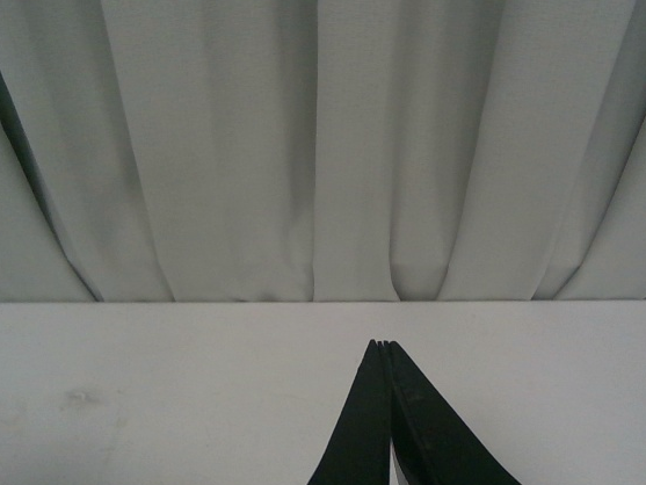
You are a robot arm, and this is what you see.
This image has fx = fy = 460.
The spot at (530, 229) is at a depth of 41 centimeters.
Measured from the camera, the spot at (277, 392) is 40 centimeters away.
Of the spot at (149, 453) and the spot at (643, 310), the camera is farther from the spot at (643, 310).
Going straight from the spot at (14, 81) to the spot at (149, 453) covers 29 centimeters.
